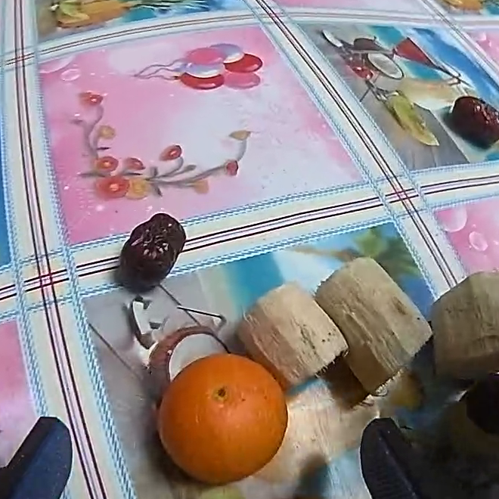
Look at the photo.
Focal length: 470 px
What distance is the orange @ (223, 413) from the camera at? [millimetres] 111 millimetres
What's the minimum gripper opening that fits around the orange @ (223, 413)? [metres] 0.034 metres
